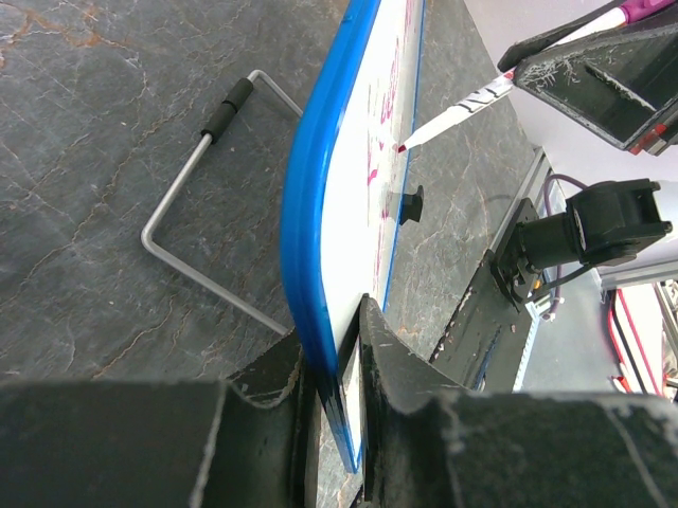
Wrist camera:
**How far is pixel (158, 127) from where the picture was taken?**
roughly 22.3 cm

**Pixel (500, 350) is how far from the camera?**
roughly 43.5 cm

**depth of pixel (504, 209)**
roughly 55.6 cm

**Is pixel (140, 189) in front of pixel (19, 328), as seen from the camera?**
no

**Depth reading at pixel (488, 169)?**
roughly 54.9 cm

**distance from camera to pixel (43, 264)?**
roughly 17.1 cm

